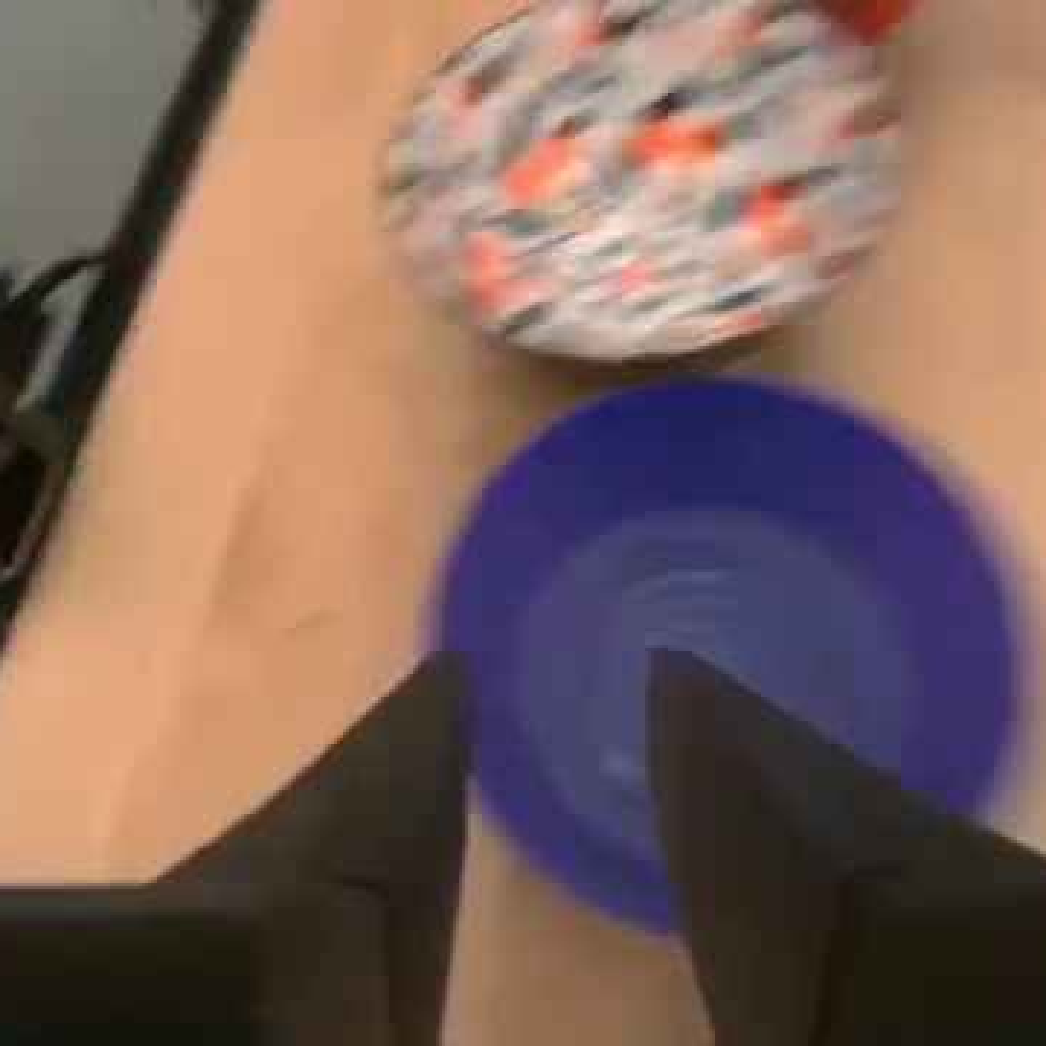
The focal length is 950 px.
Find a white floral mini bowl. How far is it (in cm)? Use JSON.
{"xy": [640, 187], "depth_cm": 27.6}
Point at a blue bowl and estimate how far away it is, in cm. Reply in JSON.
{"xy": [719, 524], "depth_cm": 24.2}
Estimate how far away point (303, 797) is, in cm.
6.9
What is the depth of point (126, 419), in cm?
28.7
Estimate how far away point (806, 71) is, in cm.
23.7
